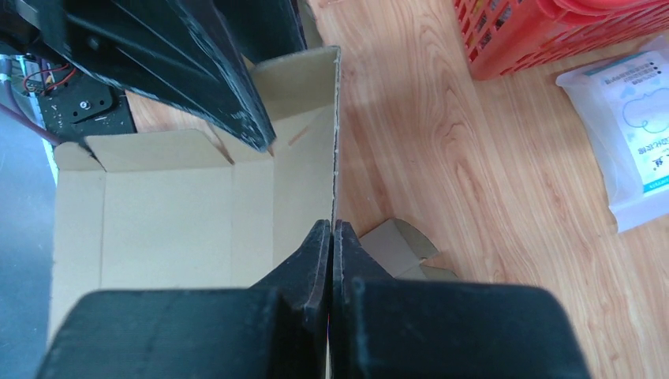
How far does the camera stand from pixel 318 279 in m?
0.082

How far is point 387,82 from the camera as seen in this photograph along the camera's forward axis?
1.265 ft

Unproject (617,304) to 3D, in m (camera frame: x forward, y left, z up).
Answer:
(0.355, -0.303, -0.124)

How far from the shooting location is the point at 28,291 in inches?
17.62

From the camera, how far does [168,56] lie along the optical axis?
12.4 cm

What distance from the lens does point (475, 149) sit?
0.373m

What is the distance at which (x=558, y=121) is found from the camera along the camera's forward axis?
0.361 metres

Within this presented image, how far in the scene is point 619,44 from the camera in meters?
0.350

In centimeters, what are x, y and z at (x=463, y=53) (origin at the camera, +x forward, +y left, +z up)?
(37.3, -14.7, 14.9)

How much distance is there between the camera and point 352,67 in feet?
1.283

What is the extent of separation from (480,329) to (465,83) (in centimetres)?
39.0

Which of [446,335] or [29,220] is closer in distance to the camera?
[446,335]

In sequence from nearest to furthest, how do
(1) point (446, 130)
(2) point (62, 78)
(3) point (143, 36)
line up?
(3) point (143, 36)
(1) point (446, 130)
(2) point (62, 78)

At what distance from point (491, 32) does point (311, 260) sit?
254 mm

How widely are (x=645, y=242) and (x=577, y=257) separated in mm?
68

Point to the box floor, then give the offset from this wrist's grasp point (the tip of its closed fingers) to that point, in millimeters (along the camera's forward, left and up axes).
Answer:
[166, 229], offset (238, 184, -30)

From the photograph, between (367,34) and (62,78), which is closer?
(367,34)

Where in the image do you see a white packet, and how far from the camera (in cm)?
(639, 134), 31.2 cm

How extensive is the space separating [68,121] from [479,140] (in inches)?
20.06
